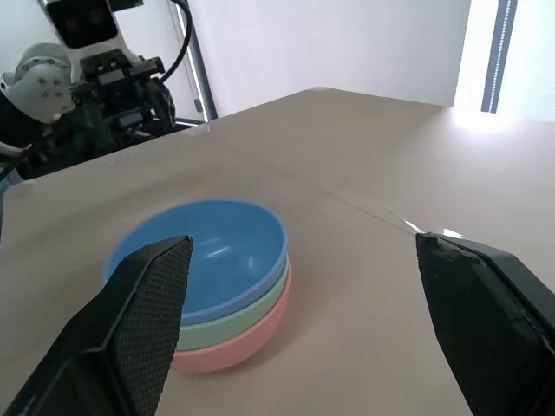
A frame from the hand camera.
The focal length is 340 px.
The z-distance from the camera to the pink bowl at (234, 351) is 0.22 m.
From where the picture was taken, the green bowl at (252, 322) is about 0.22 m away.
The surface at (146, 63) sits 0.31 m from the camera.
